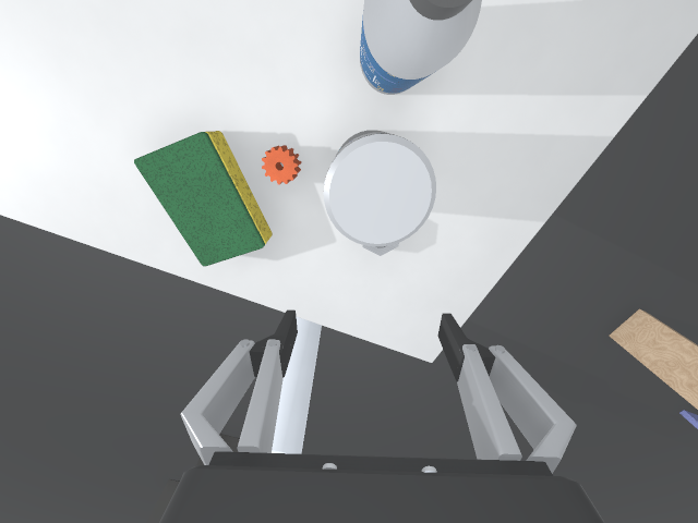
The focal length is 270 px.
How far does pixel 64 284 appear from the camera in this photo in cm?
124.9

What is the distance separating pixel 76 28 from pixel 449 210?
1.208 ft

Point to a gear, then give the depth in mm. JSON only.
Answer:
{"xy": [277, 167], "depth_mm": 258}

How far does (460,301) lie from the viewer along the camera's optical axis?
34.3 centimetres

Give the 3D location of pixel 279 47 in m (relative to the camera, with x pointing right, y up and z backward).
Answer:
(-0.059, 0.181, -0.229)

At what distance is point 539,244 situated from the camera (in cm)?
112.1

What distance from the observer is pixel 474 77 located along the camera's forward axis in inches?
9.30

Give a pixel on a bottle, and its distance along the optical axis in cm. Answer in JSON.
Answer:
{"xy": [412, 39], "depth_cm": 12.2}

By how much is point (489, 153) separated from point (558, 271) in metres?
1.210

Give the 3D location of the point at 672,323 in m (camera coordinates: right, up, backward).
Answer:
(1.548, -0.295, -1.295)

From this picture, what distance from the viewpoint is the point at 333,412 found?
1641mm

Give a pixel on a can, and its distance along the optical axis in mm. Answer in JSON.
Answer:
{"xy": [378, 189], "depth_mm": 172}

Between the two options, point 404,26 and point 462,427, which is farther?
point 462,427

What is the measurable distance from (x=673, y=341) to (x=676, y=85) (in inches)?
38.16

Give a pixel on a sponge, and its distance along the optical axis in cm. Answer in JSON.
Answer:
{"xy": [206, 196], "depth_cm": 25.2}

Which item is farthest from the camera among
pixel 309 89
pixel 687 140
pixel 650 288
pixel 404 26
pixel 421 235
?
pixel 650 288

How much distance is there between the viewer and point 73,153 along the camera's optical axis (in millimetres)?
269

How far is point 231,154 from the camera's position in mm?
263

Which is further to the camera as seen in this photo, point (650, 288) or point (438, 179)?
point (650, 288)

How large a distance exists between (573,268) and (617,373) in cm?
79.4

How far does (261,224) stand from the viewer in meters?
0.281
